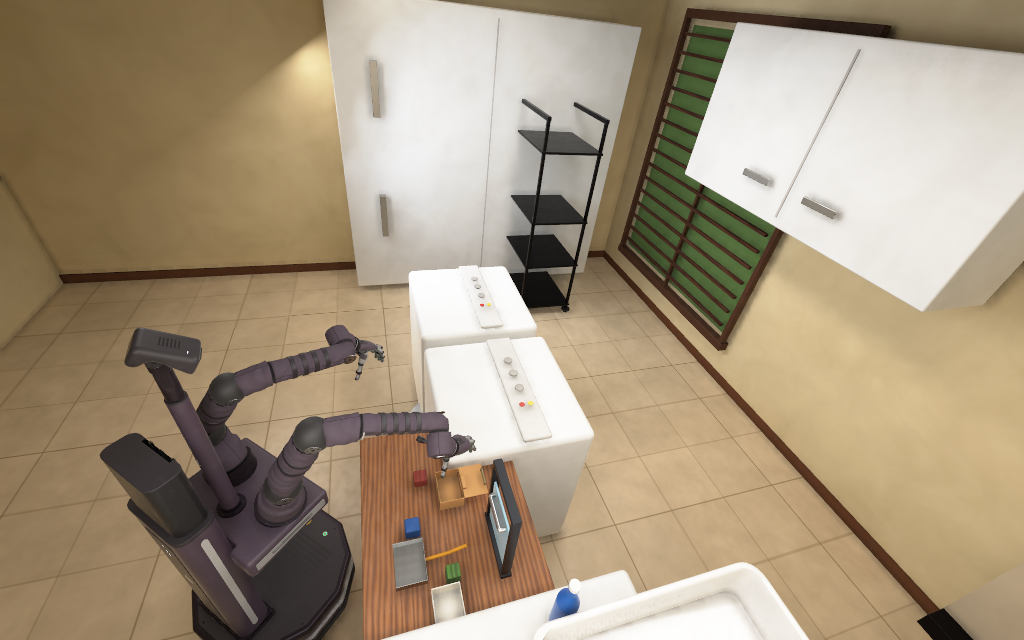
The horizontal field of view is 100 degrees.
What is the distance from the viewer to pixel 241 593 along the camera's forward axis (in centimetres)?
149.8

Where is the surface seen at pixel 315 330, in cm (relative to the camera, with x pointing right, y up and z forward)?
(-159.6, -8.5, 348.0)

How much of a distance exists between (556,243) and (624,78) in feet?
4.780

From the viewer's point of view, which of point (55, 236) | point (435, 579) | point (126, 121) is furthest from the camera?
point (55, 236)

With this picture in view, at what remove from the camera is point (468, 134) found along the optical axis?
342.5 centimetres

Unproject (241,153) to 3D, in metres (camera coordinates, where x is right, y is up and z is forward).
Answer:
(-2.162, 1.331, 3.424)

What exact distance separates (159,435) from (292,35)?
9.299ft

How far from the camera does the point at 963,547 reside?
2058 millimetres

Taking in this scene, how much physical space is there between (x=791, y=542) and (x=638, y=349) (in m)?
1.710

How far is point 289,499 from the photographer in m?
1.355

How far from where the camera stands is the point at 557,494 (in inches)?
81.61

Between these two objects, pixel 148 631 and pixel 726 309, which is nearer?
pixel 148 631

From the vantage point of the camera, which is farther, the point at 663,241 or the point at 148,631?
the point at 663,241

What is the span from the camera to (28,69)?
280.3cm

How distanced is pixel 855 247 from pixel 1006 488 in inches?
48.56

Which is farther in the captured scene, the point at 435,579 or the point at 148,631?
the point at 148,631

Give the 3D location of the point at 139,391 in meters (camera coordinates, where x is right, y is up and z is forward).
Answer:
(-2.444, -0.469, 2.811)

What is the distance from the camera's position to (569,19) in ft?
10.308

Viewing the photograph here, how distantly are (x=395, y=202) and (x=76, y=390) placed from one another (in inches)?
97.32

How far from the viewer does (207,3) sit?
9.367 ft

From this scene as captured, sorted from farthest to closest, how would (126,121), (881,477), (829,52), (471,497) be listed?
(126,121) > (881,477) > (829,52) > (471,497)

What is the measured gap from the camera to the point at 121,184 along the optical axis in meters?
3.322

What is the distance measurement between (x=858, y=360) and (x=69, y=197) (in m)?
5.549
